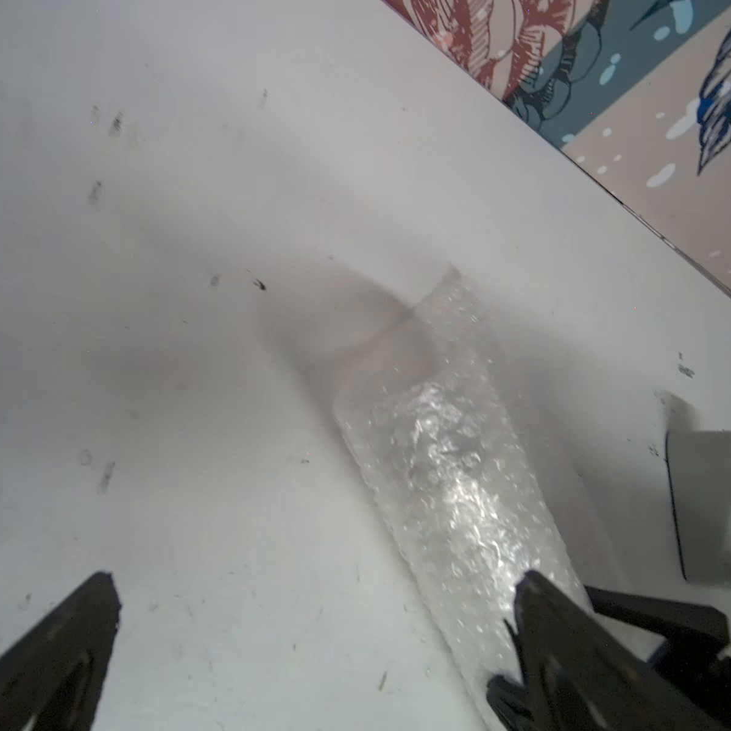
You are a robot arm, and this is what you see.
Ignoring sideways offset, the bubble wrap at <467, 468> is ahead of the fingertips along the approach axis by 7 centimeters.
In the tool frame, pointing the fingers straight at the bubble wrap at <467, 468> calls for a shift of 6 centimeters right and 3 centimeters down.
